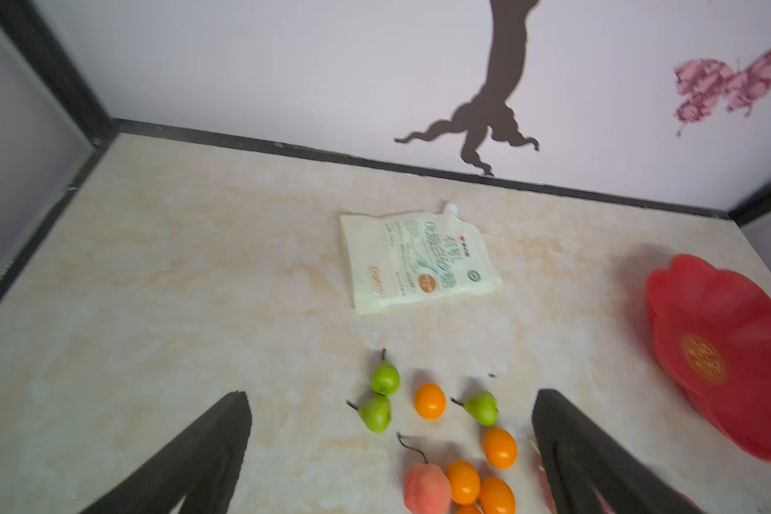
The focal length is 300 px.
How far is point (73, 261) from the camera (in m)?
0.341
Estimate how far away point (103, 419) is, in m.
0.276
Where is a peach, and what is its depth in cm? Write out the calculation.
Position in the image: (427, 490)
Opposite edges: (403, 491), (451, 491)
Size in pixels = 451 - 403 = 48 px
Physical size ≈ 4.2 cm
Depth = focal length × physical size / size in pixels = 300 × 4.2 / 48 = 26.2 cm
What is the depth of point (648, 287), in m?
0.403
